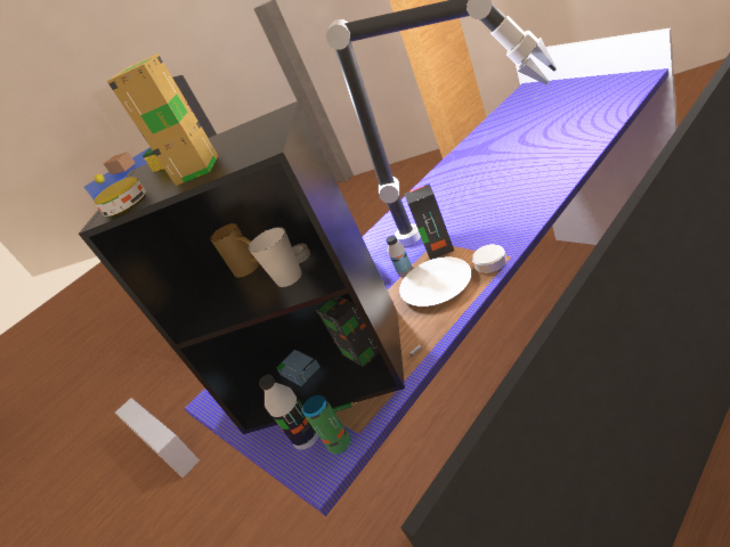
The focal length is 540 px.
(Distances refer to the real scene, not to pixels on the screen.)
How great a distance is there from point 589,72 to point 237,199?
157.9 cm

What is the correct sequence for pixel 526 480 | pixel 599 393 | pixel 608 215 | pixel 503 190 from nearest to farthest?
pixel 526 480 → pixel 599 393 → pixel 503 190 → pixel 608 215

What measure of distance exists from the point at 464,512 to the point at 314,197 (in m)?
0.567

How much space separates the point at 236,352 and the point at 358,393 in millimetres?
340

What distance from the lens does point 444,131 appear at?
254.1 centimetres

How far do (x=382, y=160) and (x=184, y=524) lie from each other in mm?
1752

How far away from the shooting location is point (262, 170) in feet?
3.863

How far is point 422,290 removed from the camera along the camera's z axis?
1.435m

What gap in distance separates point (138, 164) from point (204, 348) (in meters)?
1.633

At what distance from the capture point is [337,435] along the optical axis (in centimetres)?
108.6

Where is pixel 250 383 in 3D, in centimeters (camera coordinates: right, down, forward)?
(-29.0, 27.8, 135.7)

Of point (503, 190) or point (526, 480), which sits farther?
point (503, 190)

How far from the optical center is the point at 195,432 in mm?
2670

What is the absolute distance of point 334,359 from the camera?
1.336 meters

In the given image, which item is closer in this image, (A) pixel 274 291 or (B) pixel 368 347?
(A) pixel 274 291

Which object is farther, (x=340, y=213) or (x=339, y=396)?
(x=339, y=396)

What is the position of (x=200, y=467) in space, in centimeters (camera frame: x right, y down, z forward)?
(-75.7, 89.3, 246.6)

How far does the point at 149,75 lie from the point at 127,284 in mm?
391

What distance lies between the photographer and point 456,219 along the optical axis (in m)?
1.653

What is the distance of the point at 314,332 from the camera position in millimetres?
1446

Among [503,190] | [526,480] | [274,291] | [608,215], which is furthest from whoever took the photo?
[608,215]

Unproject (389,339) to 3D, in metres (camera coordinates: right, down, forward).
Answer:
(0.055, 0.147, 1.200)

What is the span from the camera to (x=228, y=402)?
4.029 ft
